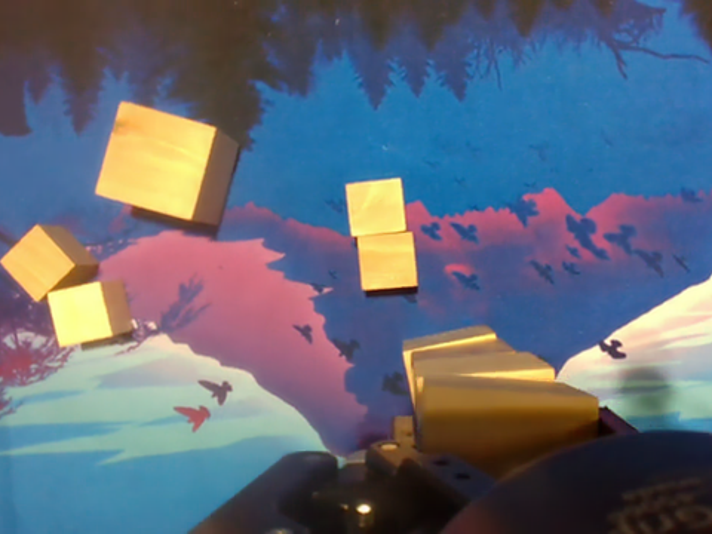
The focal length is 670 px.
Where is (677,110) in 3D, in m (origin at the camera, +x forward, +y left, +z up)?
(0.376, -0.183, 0.089)

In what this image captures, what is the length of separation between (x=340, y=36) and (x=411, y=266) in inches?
5.53

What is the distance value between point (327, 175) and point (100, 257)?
13.9 cm

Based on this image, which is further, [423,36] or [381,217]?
[423,36]

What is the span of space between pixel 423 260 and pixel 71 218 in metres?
0.204

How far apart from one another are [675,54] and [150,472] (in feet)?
1.265

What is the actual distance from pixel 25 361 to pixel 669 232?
1.241ft

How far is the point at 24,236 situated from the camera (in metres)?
0.398

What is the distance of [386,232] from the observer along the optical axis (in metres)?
0.358

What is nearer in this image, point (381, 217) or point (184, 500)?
point (381, 217)

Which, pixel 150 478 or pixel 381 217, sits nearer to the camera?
pixel 381 217

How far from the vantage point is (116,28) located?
39.4 cm

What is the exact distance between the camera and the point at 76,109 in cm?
39.6

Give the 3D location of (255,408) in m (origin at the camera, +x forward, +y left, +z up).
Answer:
(0.393, 0.058, -0.082)

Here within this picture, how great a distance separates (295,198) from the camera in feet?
1.278

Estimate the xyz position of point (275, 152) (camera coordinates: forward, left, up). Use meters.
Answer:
(0.390, 0.047, 0.066)

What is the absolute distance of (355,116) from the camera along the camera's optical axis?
0.387 meters

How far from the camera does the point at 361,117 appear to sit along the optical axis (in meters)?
0.387

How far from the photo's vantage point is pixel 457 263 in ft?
1.261

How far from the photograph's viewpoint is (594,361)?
381 millimetres

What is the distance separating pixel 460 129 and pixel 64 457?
29.8 cm
